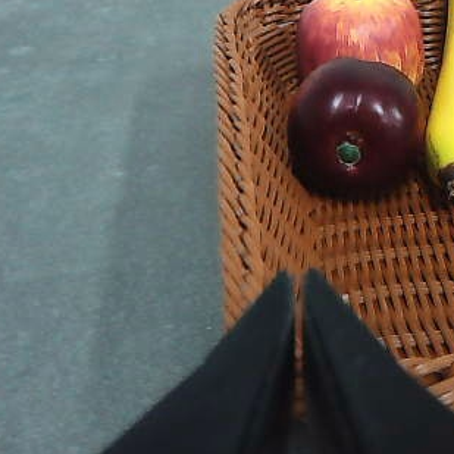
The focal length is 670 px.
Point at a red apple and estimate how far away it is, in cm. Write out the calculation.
Location: (362, 19)
Endpoints: (299, 27), (420, 35)
Size in pixels = √((420 − 299)² + (35 − 27)²) = 121 px
Actual size ≈ 6.4 cm
Distance = focal length × actual size / size in pixels = 670 × 6.4 / 121 = 35.4 cm
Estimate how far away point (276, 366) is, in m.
0.092
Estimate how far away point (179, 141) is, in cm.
38.4
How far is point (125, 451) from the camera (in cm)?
7.0
